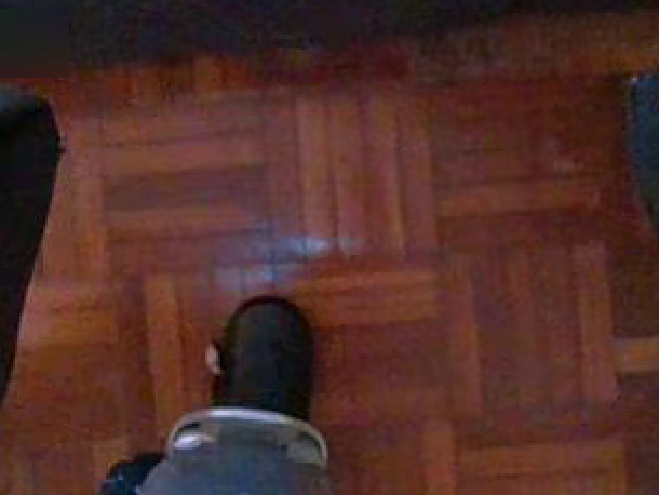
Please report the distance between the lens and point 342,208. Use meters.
0.713
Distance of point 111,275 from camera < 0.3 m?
No.
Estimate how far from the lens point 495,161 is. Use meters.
0.704
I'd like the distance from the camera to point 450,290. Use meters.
0.715
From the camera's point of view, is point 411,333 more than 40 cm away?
Yes.
